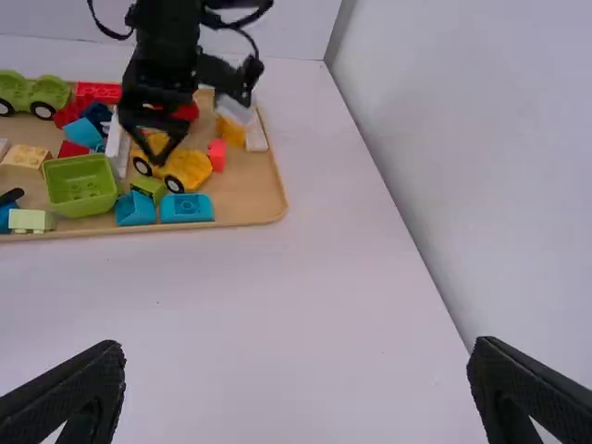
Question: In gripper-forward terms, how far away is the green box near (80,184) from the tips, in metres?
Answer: approx. 0.325 m

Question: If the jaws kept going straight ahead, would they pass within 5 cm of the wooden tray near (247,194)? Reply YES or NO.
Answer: NO

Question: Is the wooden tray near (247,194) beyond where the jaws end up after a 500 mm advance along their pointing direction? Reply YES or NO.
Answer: NO

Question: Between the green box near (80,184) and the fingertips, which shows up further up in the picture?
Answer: the green box near (80,184)

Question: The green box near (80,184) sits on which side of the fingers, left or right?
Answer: left

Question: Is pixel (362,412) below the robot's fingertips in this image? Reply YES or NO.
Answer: YES

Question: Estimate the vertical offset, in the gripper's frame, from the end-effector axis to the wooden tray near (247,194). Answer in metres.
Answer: 0.105 m down

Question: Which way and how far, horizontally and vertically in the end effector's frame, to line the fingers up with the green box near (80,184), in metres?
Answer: 0.253 m left, 0.066 m down

